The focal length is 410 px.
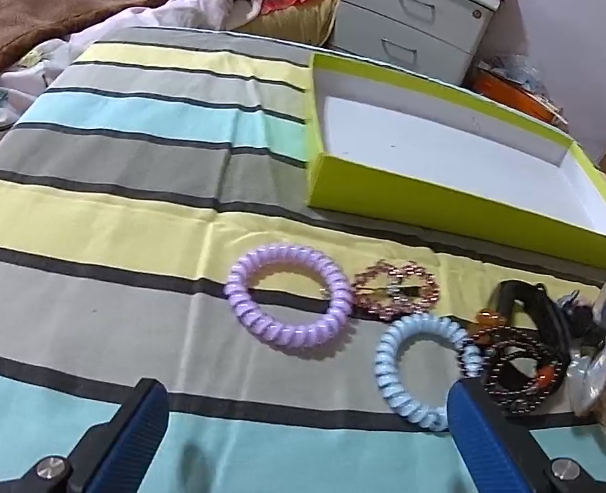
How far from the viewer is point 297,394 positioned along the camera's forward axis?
0.148m

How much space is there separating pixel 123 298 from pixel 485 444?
0.142 metres

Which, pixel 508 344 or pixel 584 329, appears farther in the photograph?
pixel 584 329

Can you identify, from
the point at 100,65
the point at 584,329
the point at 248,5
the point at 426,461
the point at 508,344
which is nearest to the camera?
the point at 426,461

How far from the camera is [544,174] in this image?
1.101 feet

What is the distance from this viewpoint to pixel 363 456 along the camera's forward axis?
136 millimetres

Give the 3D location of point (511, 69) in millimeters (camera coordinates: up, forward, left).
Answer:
(613, 1179, -703)

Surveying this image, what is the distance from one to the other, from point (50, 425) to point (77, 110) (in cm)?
20.8

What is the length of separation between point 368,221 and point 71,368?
0.165 meters

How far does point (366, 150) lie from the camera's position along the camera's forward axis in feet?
0.883

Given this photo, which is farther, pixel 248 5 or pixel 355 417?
pixel 248 5

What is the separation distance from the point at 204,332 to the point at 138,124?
0.503 ft

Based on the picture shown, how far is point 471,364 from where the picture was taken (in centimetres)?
16.2

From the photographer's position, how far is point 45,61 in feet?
1.271

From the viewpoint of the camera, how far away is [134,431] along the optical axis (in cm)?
8.7

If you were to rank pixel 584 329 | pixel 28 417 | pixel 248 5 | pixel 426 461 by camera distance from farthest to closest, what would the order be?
pixel 248 5
pixel 584 329
pixel 426 461
pixel 28 417

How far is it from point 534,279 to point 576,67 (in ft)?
4.546

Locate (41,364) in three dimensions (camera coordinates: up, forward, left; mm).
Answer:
(-43, 128, 99)

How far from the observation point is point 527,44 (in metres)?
1.167

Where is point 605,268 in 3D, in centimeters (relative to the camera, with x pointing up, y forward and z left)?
(-1.4, 26.2, -24.0)

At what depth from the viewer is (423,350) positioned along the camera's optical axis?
0.175 m

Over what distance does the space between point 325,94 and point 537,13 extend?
1.304m

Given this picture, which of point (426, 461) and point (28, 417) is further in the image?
point (426, 461)
